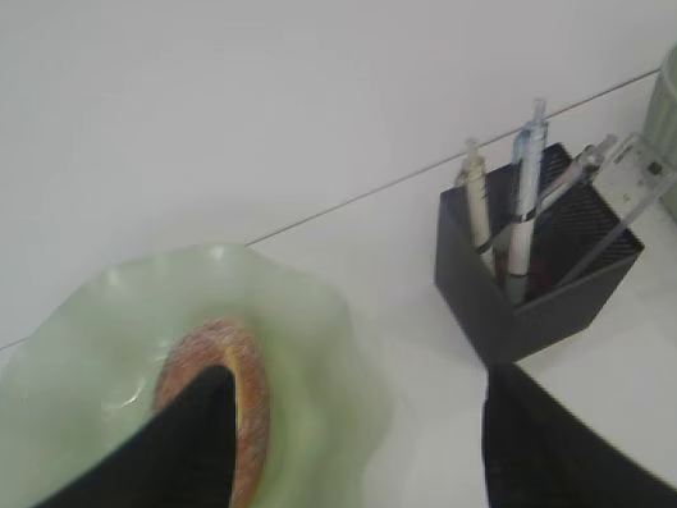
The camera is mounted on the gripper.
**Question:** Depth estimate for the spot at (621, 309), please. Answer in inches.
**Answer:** approximately 15.5 in

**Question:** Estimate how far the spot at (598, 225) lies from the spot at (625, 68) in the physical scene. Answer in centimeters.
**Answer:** approximately 22.7 cm

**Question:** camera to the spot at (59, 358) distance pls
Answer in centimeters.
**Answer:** approximately 37.0 cm

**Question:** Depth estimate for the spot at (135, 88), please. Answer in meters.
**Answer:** approximately 0.516 m

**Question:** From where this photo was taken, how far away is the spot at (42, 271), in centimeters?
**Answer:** approximately 44.8 cm

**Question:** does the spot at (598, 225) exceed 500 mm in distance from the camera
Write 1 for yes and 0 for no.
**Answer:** 0

